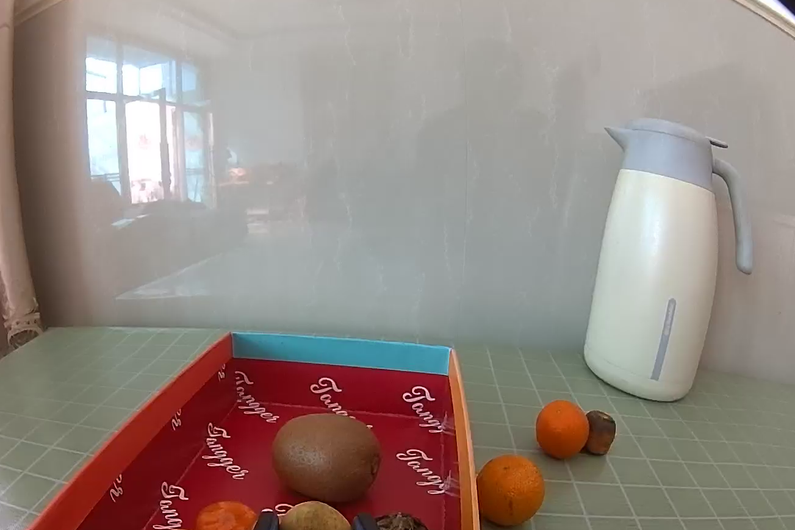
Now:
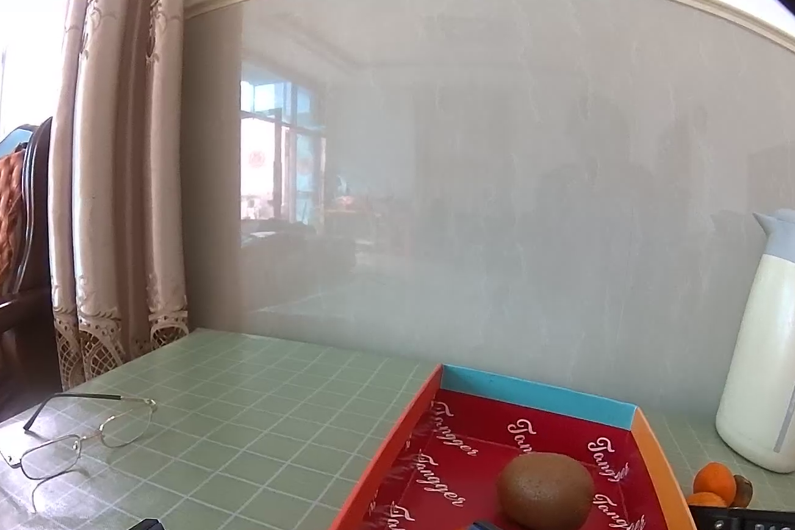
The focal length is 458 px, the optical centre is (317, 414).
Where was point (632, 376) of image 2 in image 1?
[484, 315]
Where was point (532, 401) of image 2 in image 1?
[333, 357]
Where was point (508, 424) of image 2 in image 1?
[311, 385]
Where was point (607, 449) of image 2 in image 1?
[426, 398]
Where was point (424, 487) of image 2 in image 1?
[208, 462]
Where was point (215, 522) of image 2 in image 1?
[12, 521]
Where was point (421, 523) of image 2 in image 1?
[194, 501]
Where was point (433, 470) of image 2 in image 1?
[223, 443]
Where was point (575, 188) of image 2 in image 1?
[398, 128]
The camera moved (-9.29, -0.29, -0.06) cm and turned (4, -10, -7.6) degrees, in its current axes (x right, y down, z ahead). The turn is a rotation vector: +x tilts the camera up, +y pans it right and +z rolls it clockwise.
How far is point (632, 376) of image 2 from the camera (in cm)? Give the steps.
Match in image 1: (484, 315)
Lens distortion: too large to triangulate
Estimated depth ≈ 44.4 cm
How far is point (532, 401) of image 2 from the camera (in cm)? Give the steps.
Match in image 1: (333, 357)
Lens distortion: too large to triangulate
Estimated depth ≈ 31.9 cm
